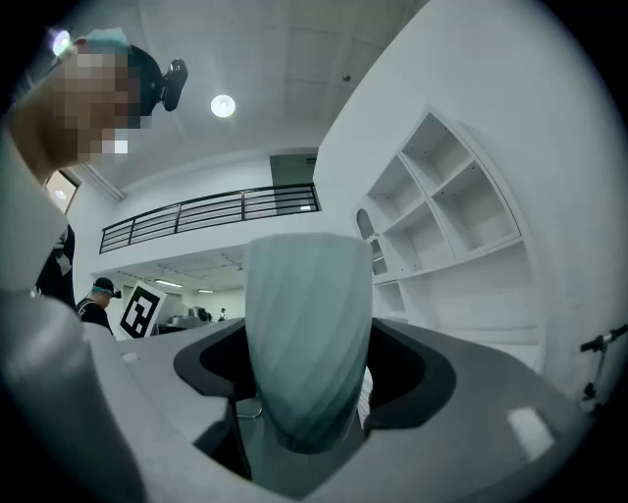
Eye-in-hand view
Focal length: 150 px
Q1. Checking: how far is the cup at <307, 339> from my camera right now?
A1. 0.2 feet.

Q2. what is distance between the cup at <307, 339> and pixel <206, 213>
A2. 11.0 feet.

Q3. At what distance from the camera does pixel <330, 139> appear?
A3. 6.0 feet.

